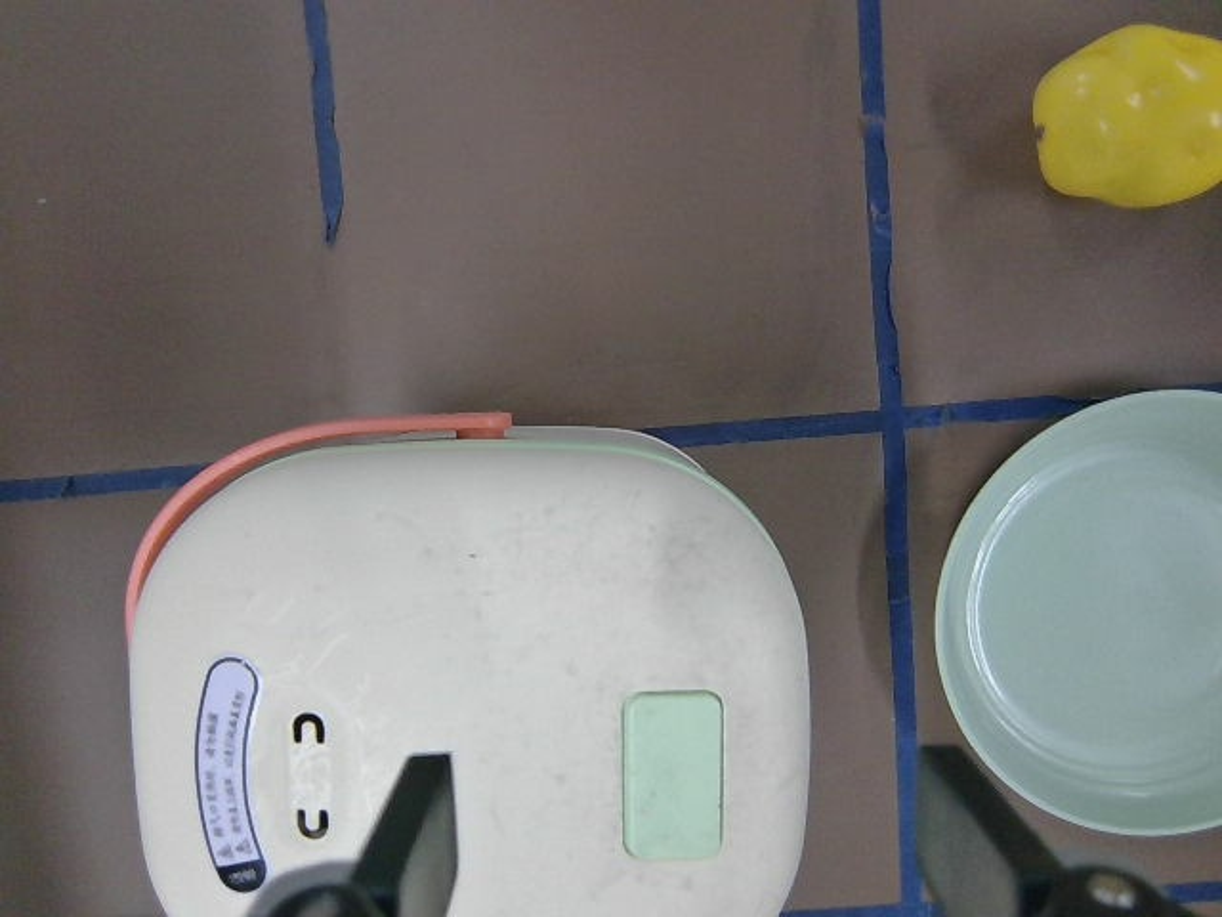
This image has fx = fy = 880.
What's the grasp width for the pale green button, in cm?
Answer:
about 2.6 centimeters
